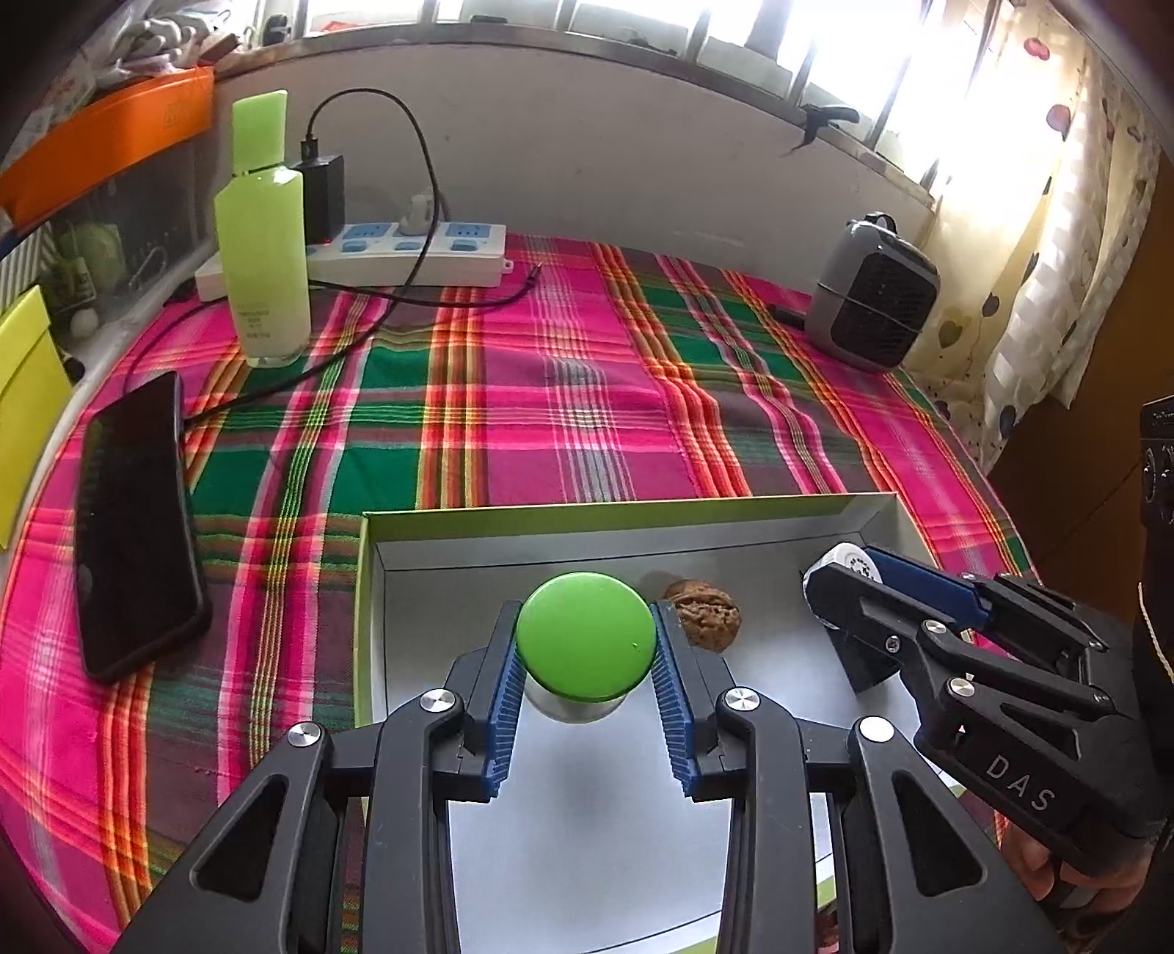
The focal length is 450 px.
<question>Would someone who claims the green bottle @ (263, 243) lies left of the image centre be mistaken?</question>
<answer>no</answer>
<question>After a quarter turn counterclockwise, is the green bottle @ (263, 243) below or above the green lid?</question>
<answer>below</answer>
<question>Would an on-camera flash light the green bottle @ (263, 243) more strongly than the green lid?</question>
<answer>no</answer>
